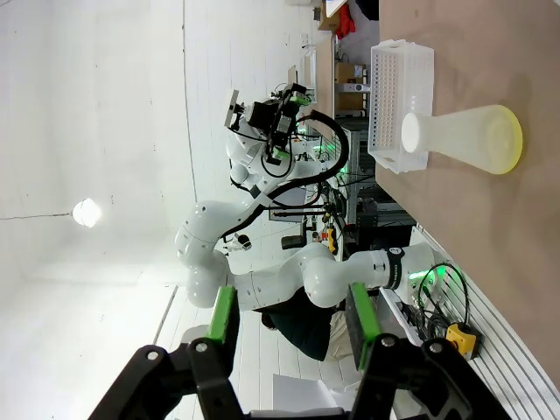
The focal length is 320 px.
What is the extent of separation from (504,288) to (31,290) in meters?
4.600

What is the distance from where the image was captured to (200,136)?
14.093 feet

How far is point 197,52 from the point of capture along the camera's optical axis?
3.880 metres

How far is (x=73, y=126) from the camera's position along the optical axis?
3.920 metres

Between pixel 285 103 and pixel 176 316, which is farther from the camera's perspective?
pixel 176 316

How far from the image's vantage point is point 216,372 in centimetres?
8.8

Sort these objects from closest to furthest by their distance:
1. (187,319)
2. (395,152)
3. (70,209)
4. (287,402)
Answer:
(395,152) < (287,402) < (187,319) < (70,209)

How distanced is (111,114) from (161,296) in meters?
2.694

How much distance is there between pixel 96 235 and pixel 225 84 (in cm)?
309.7

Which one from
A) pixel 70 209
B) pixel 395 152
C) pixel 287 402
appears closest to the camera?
pixel 395 152

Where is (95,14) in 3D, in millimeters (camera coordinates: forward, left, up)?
(3393, 2728, 2918)

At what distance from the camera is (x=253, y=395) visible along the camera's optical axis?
2054 mm

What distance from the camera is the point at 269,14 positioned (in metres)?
3.841

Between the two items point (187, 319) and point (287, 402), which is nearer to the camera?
point (287, 402)

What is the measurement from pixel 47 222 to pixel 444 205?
207.19 inches

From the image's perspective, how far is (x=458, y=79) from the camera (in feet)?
1.578

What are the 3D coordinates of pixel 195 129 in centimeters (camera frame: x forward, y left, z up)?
(425.0, 122.2, 119.6)

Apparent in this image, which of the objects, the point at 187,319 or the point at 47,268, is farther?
the point at 47,268

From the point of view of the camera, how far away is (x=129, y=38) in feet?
11.946

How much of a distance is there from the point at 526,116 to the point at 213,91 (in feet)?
14.076

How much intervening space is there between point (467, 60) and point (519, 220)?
29.1 centimetres

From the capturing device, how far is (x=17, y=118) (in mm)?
3202

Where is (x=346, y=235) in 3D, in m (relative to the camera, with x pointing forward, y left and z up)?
(2.491, -0.518, -0.176)
